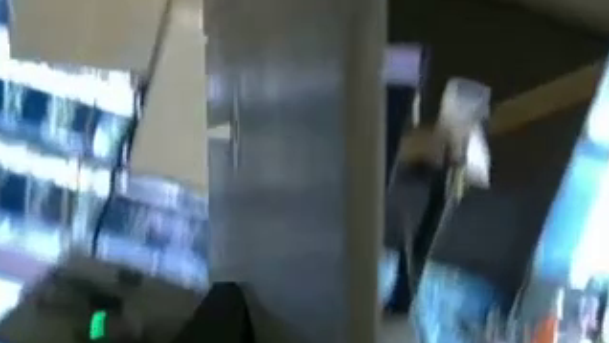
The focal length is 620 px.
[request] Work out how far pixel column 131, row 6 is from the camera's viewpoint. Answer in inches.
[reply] 114.1 inches
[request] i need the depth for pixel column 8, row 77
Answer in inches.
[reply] 114.9 inches
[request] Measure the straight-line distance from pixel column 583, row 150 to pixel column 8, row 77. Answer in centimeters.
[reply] 290.9 centimeters
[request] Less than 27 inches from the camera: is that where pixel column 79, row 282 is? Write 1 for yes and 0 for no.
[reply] 0
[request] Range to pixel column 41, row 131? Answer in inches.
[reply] 116.3 inches
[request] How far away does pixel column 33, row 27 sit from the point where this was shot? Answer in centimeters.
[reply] 289.7 centimeters
